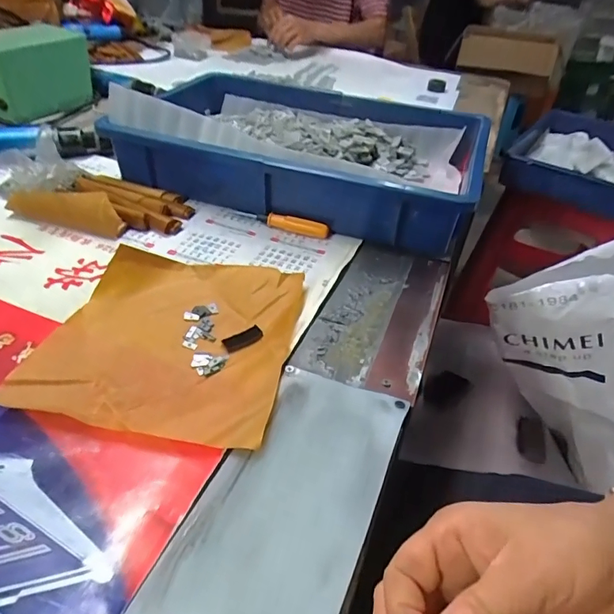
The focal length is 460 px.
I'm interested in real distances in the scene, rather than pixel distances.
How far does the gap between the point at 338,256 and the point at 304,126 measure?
226 mm

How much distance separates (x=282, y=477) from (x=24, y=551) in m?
0.142

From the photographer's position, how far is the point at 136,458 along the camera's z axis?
0.295 metres

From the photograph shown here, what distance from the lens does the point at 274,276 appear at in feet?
1.395

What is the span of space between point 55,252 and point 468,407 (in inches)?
35.81

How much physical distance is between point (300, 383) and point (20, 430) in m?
0.186

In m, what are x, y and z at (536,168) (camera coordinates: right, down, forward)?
(0.484, -0.293, 0.981)

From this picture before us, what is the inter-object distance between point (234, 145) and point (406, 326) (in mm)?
272

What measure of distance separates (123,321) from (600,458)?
970 mm

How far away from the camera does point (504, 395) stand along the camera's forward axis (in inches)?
41.65

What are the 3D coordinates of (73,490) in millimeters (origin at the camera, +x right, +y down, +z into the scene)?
(-138, 108, 273)

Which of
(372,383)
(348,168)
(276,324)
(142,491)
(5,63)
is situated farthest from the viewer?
(5,63)

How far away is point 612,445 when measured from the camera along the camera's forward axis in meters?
0.859

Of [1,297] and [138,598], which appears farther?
[1,297]

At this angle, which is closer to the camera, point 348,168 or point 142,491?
point 142,491

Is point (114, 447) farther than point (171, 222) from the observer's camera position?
No

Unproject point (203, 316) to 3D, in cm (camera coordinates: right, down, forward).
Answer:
(-8.8, 0.8, 39.8)

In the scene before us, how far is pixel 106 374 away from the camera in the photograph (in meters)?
0.340

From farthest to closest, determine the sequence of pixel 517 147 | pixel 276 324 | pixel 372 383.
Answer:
pixel 517 147 > pixel 276 324 > pixel 372 383

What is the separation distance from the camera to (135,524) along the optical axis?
259 mm

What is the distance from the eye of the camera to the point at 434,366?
1.107 metres

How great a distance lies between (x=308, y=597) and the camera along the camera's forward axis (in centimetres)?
23.2

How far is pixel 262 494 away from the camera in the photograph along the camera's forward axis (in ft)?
0.888
